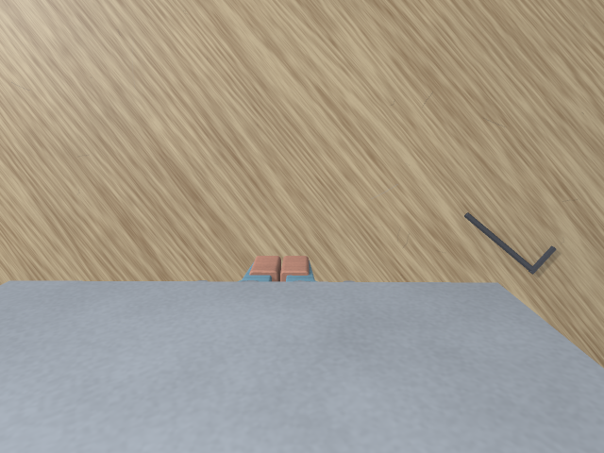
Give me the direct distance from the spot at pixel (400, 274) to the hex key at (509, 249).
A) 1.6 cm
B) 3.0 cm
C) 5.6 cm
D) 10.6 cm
C
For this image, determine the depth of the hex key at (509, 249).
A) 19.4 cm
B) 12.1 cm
A
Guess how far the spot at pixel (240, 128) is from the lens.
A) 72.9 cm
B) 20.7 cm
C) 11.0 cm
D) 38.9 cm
B
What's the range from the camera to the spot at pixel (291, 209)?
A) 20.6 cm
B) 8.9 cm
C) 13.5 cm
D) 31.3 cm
A
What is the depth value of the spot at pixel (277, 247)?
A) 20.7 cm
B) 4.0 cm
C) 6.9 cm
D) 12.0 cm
A
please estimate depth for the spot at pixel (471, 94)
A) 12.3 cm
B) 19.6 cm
B
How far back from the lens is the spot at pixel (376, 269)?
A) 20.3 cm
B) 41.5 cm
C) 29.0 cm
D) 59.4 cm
A
